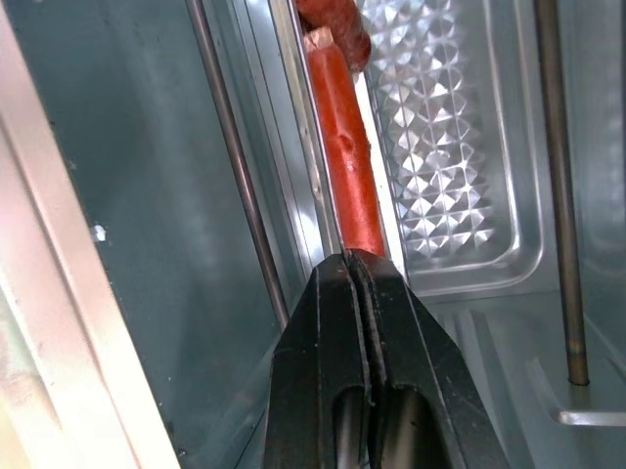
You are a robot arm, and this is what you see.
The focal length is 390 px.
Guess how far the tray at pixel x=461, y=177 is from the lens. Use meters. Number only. 0.268
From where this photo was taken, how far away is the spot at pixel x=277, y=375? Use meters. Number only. 0.061
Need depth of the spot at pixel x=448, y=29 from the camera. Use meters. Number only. 0.243
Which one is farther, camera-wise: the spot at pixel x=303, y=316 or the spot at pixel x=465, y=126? spot at pixel x=465, y=126
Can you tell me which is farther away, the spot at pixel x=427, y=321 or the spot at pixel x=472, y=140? spot at pixel x=472, y=140
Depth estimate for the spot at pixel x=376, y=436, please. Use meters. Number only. 0.062
